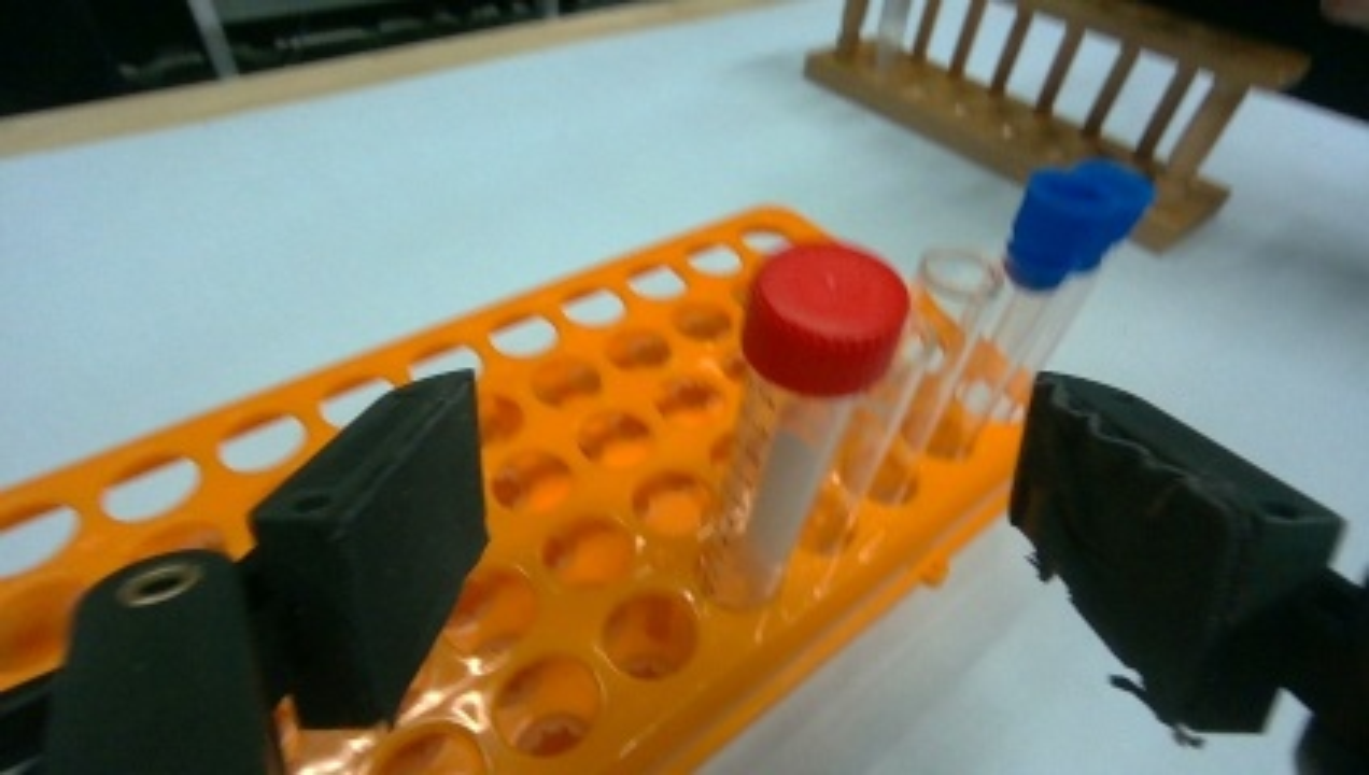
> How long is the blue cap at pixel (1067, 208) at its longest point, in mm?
22 millimetres
